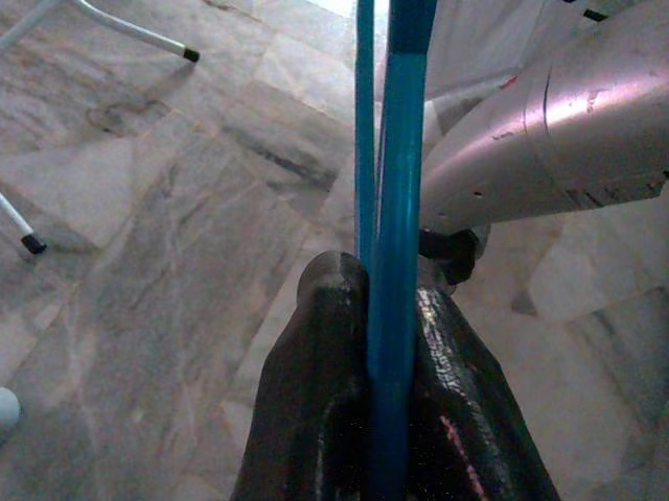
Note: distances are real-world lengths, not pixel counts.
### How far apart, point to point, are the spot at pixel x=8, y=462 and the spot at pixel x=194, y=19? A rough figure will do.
Straight line: 0.93 meters.

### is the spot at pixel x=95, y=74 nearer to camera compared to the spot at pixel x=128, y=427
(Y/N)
N.

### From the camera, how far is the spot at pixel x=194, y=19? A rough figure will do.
0.97 meters, roughly.

